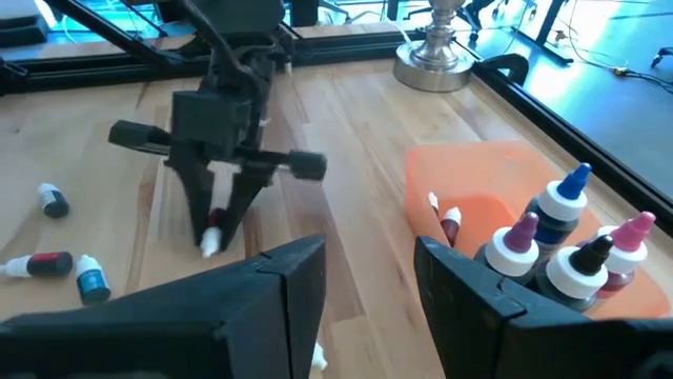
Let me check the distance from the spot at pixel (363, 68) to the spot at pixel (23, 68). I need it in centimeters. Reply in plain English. A string stretched from the spot at pixel (363, 68) to the spot at pixel (23, 68) would measure 51.6 cm.
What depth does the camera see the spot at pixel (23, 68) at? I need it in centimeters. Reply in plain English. The spot at pixel (23, 68) is at a depth of 50.0 cm.
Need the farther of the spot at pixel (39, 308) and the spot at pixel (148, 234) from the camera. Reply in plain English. Ranking the spot at pixel (39, 308) and the spot at pixel (148, 234) by depth, the farther comes out as the spot at pixel (148, 234).
